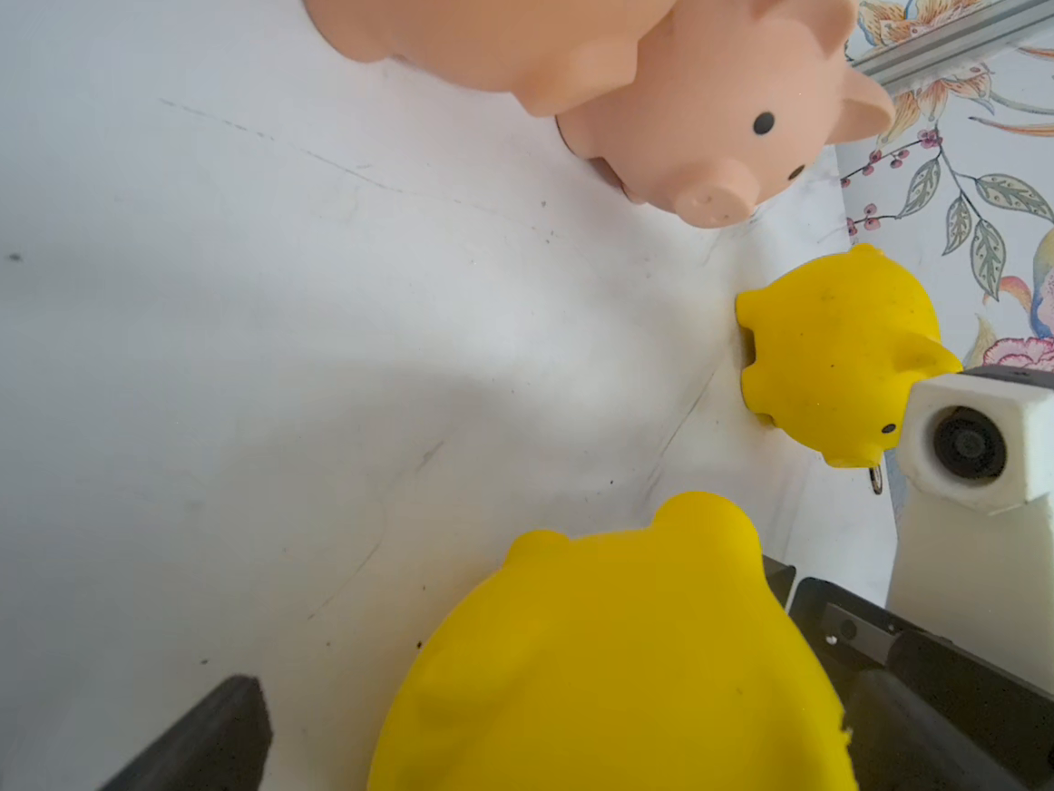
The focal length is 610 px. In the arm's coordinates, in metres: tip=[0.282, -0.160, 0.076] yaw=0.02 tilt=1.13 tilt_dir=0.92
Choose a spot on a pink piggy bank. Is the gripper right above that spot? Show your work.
Pink piggy bank: pixel (746, 92)
Spot straight below the gripper: (324, 676)
Offset right in the image: about 0.085 m
Offset up in the image: about 0.161 m
Image right, in the arm's axes = (cos(yaw), sin(yaw)) = (cos(0.02), sin(0.02)) = (1.000, 0.020)
Image up, in the arm's axes = (-sin(yaw), cos(yaw)) = (-0.020, 1.000)
Move = offset right * image right + offset up * image up = 0.085 * (1.000, 0.020) + 0.161 * (-0.020, 1.000) = (0.082, 0.163) m
Goal = tip + move = (0.282, -0.160) + (0.082, 0.163) = (0.364, 0.003) m
Distance to move = sqrt(0.082^2 + 0.163^2) = 0.182 m
Lined up (within 0.02 m)? 0.182 >= 0.02, so no
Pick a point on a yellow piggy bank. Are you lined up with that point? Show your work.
Yellow piggy bank: pixel (844, 322)
Spot straight below the gripper: (324, 676)
Offset right in the image: about 0.249 m
Offset up in the image: about 0.140 m
Image right, in the arm's axes = (cos(yaw), sin(yaw)) = (cos(0.02), sin(0.02)) = (1.000, 0.020)
Image up, in the arm's axes = (-sin(yaw), cos(yaw)) = (-0.020, 1.000)
Move = offset right * image right + offset up * image up = 0.249 * (1.000, 0.020) + 0.140 * (-0.020, 1.000) = (0.246, 0.145) m
Goal = tip + move = (0.282, -0.160) + (0.246, 0.145) = (0.528, -0.015) m
Distance to move = sqrt(0.246^2 + 0.145^2) = 0.286 m
Lined up (within 0.02 m)? 0.286 >= 0.02, so no
